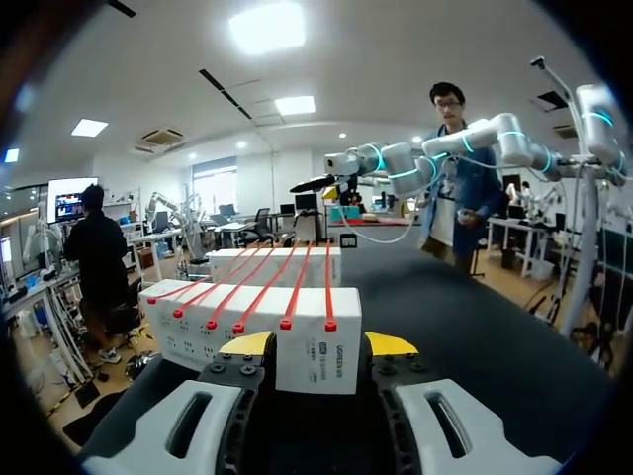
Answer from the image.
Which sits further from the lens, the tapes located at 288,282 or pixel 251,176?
That would be pixel 251,176.

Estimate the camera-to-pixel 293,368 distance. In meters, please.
The depth is 0.186 metres.

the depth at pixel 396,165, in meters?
I'd estimate 0.573 metres.

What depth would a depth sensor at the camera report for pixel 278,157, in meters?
I'd say 5.125 metres.

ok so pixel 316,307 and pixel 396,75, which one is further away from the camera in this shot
The more distant is pixel 396,75.

